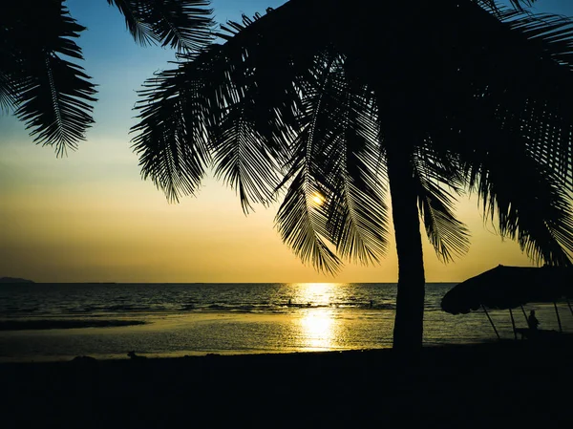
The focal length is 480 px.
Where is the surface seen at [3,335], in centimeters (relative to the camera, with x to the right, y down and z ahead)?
(-1452, 622, 2480)

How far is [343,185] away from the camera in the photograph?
675 centimetres

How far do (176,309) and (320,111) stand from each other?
4835 cm

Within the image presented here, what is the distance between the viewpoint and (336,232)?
7008 mm

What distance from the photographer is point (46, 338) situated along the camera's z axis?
23.6 metres

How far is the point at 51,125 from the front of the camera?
543 centimetres

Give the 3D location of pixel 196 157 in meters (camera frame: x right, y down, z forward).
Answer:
(-1.06, -0.67, 5.68)

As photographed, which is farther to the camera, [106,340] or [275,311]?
[275,311]

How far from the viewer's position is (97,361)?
23.7ft

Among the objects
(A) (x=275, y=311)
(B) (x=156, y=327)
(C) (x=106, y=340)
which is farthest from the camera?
(A) (x=275, y=311)

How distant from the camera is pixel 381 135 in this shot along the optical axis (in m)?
5.11

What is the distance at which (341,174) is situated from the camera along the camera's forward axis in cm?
664

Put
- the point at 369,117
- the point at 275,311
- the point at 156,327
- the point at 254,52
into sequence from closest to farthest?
the point at 254,52 → the point at 369,117 → the point at 156,327 → the point at 275,311

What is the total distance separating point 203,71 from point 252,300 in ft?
236

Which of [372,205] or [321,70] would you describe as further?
[372,205]

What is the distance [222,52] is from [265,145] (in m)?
1.26

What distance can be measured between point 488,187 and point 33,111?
4.93 meters

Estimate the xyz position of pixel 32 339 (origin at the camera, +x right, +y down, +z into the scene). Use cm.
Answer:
(-1214, 599, 2314)

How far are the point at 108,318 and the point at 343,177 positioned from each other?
3550 centimetres

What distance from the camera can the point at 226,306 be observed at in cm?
5756

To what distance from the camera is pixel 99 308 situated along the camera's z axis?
5388 cm

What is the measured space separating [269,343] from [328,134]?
672 inches
